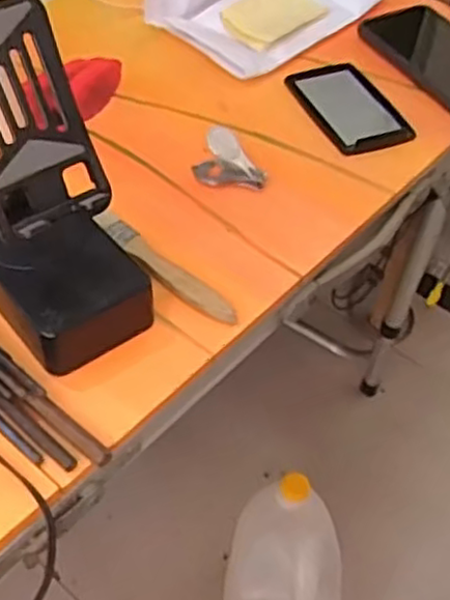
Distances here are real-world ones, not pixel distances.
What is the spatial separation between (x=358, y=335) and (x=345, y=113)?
514 millimetres

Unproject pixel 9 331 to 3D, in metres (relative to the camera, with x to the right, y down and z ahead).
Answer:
(-0.134, 0.019, 0.446)

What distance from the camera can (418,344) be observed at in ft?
3.626

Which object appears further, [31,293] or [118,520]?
[118,520]

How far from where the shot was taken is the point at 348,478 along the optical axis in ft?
3.389

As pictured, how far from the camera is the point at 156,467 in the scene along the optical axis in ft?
3.182

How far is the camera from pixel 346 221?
51.9 centimetres

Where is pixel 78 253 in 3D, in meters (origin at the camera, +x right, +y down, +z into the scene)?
(-0.089, -0.028, 0.439)

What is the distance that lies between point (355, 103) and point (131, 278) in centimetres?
28.8

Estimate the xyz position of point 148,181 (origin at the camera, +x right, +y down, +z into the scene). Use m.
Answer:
(-0.057, -0.088, 0.546)

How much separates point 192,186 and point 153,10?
0.705ft

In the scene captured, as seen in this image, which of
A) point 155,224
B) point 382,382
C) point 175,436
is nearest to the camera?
point 155,224

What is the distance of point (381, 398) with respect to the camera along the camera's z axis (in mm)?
1085

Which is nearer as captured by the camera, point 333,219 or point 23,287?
point 23,287

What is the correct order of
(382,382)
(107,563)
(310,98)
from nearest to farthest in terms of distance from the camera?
(310,98) → (107,563) → (382,382)

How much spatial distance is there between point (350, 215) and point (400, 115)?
0.131 m

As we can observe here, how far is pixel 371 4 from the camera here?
0.691 m

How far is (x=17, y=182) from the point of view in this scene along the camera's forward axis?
38.1 cm

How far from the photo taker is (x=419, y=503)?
99.9 cm

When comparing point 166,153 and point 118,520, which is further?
point 118,520

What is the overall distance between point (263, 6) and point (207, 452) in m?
0.583

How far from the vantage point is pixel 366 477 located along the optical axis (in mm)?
1030

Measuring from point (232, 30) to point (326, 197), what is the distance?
0.713ft
